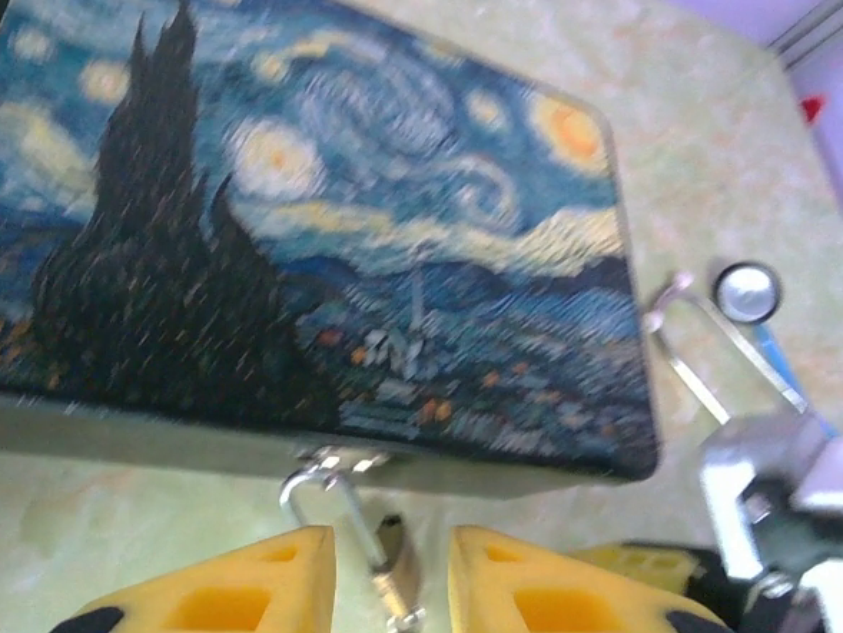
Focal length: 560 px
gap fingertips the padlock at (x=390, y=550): 13.9 centimetres.
